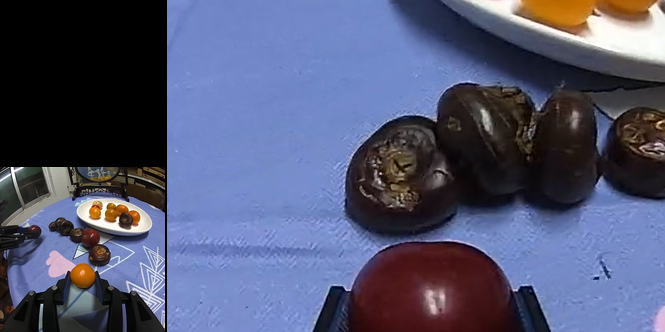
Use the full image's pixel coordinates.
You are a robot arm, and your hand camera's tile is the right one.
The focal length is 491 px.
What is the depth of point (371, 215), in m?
0.17
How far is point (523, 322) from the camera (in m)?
0.10
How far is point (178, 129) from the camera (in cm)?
20.7
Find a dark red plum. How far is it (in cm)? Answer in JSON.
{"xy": [432, 318], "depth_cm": 9.8}
